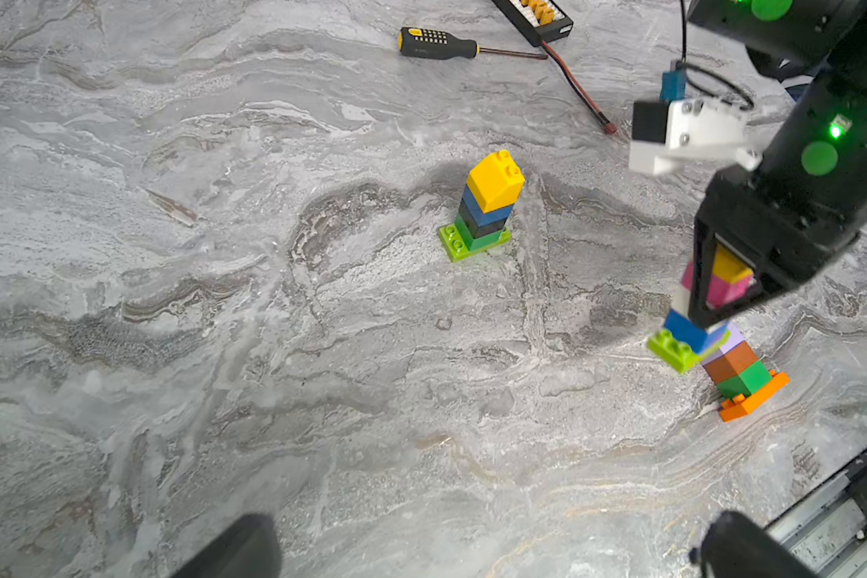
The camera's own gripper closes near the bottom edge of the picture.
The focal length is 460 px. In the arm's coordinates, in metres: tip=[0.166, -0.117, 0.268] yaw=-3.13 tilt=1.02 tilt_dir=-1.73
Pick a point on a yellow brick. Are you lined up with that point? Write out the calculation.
Yellow brick: at (493, 177)
Where the gripper would land if lowered vertically: (397, 559)
Error right in the image ≈ 0.044 m
Error up in the image ≈ 0.247 m
Image right, in the arm's axes = (cos(yaw), sin(yaw)) = (cos(-3.13), sin(-3.13)) = (-1.000, -0.012)
Image up, in the arm's axes = (-sin(yaw), cos(yaw)) = (0.012, -1.000)
Move = error right * image right + error up * image up = 0.044 * (-1.000, -0.012) + 0.247 * (0.012, -1.000) = (-0.041, -0.248) m
Goal = tip + move = (0.166, -0.117) + (-0.041, -0.248) = (0.125, -0.365) m
Length of the move = sqrt((-0.041)^2 + (-0.248)^2) = 0.251 m
Lined up (within 0.02 m)? 0.251 >= 0.02, so no
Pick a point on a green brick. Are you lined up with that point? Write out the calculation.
Green brick: at (756, 376)
Where the gripper would land if lowered vertically: (397, 559)
Error right in the image ≈ 0.298 m
Error up in the image ≈ 0.131 m
Image right, in the arm's axes = (cos(yaw), sin(yaw)) = (cos(-3.13), sin(-3.13)) = (-1.000, -0.012)
Image up, in the arm's axes = (-sin(yaw), cos(yaw)) = (0.012, -1.000)
Move = error right * image right + error up * image up = 0.298 * (-1.000, -0.012) + 0.131 * (0.012, -1.000) = (-0.296, -0.135) m
Goal = tip + move = (0.166, -0.117) + (-0.296, -0.135) = (-0.130, -0.252) m
Length of the move = sqrt((-0.296)^2 + (-0.135)^2) = 0.325 m
Lined up (within 0.02 m)? 0.325 >= 0.02, so no
